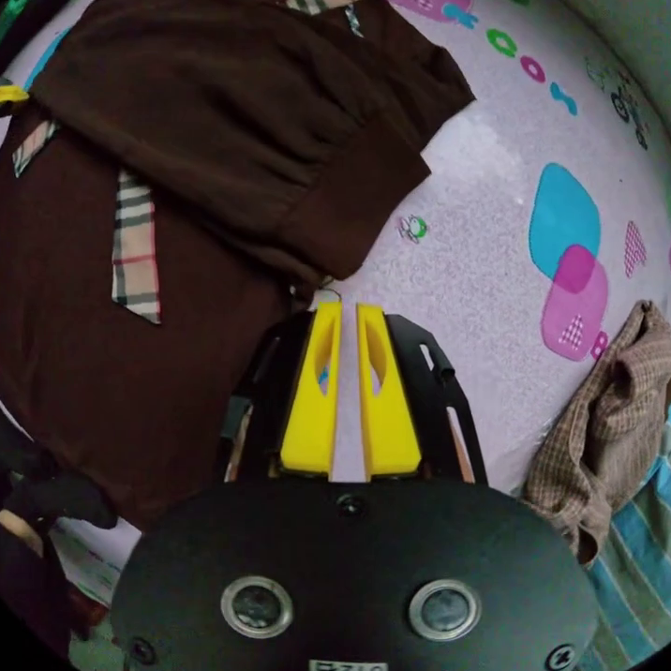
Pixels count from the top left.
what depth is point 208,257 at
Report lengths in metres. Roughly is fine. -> Approx. 0.18 m
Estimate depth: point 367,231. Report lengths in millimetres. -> Approx. 179 mm
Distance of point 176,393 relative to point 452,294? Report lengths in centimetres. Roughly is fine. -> Approx. 25 cm
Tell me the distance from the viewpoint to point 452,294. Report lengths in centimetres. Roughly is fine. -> Approx. 21 cm
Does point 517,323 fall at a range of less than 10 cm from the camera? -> No
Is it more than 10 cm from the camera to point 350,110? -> Yes
